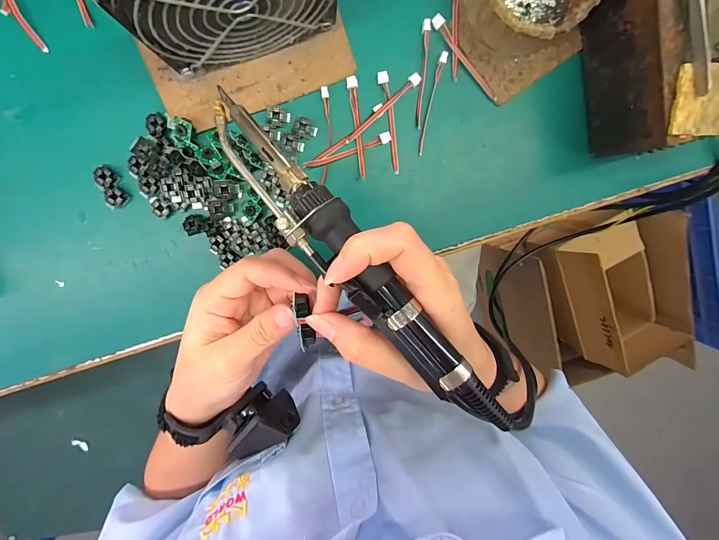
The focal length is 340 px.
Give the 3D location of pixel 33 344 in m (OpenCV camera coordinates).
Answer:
(-0.278, 0.064, 0.286)

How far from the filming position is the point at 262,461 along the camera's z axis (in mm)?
248

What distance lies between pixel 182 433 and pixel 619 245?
3.149 feet

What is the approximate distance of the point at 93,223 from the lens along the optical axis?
0.271m

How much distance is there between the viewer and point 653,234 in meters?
0.738

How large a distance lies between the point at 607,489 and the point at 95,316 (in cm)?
42.4

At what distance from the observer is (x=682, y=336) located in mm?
764

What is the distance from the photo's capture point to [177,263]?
0.927 ft

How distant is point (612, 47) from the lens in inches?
9.36

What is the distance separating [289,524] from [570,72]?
15.21 inches

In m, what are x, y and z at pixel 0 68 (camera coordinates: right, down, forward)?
(-0.262, -0.147, 0.245)

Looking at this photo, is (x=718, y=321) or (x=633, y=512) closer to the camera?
(x=633, y=512)

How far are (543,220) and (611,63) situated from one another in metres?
0.121

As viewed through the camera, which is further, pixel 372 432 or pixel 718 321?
pixel 718 321

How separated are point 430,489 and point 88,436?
2.308 ft

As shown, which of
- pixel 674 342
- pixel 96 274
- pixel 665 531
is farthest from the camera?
pixel 674 342

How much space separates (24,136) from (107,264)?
0.356 feet

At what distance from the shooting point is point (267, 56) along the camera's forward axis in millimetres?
251

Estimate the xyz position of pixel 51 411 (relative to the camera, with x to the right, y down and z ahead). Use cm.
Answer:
(-53.6, 24.5, 58.4)

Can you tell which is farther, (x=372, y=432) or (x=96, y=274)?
(x=96, y=274)

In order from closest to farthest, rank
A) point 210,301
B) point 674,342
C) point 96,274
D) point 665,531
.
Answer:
point 210,301 < point 665,531 < point 96,274 < point 674,342

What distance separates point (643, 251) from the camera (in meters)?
0.765

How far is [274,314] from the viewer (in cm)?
18.7
